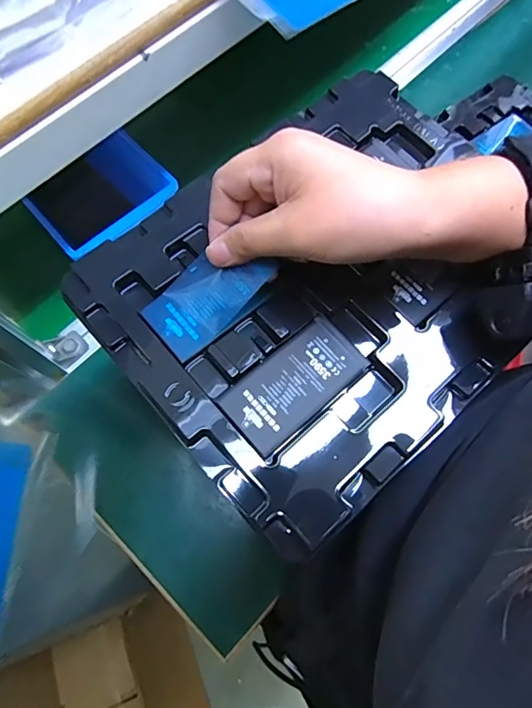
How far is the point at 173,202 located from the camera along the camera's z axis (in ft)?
0.983

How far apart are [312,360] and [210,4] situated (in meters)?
0.272

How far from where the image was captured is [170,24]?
32.2 cm

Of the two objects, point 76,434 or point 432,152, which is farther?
point 76,434

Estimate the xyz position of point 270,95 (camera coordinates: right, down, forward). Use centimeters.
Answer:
(0.6, -32.7, 57.4)

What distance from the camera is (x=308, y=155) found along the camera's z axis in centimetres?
22.1

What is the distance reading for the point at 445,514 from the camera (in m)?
0.209

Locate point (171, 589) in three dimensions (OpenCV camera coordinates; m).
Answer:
(-0.086, 0.213, 0.409)

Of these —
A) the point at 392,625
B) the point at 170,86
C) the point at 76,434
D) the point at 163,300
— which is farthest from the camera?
the point at 76,434

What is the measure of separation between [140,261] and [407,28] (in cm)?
59.5

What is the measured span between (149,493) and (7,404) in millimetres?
169

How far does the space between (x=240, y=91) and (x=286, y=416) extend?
0.486 metres

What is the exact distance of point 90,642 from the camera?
1016mm

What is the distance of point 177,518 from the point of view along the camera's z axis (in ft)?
1.491

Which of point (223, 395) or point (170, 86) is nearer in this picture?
point (223, 395)

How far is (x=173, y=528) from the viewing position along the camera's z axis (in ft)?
1.466

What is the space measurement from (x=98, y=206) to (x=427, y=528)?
2.324 ft

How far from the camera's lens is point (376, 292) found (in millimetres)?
292

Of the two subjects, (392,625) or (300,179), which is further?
(300,179)

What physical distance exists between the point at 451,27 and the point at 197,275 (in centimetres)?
64.2

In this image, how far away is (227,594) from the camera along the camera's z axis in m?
0.422

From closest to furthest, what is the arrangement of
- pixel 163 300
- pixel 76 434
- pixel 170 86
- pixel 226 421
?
pixel 226 421 < pixel 163 300 < pixel 170 86 < pixel 76 434

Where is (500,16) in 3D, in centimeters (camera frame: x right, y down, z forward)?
(33.9, -48.9, 65.5)
